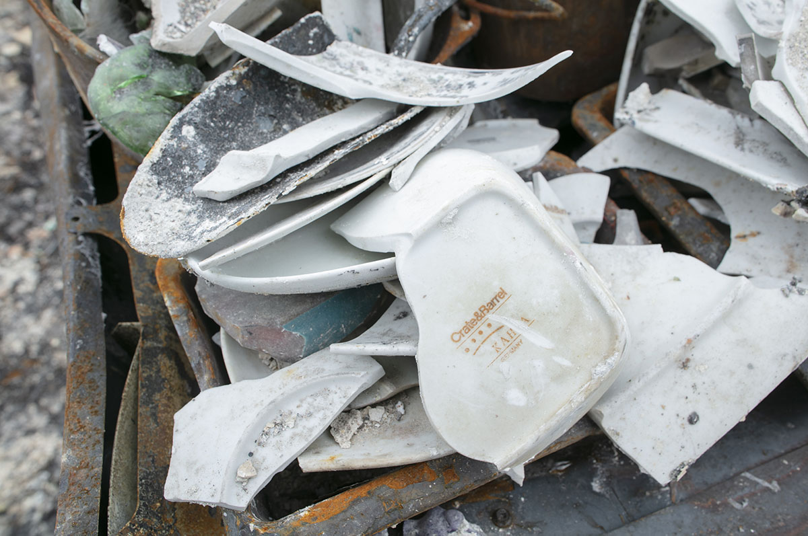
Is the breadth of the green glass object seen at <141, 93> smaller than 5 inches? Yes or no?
yes
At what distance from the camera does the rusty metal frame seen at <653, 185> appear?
It's 17.5 inches away.
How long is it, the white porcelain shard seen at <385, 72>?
My estimate is 7.5 inches.
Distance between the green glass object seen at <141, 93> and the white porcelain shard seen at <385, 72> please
About 5.5 inches apart.
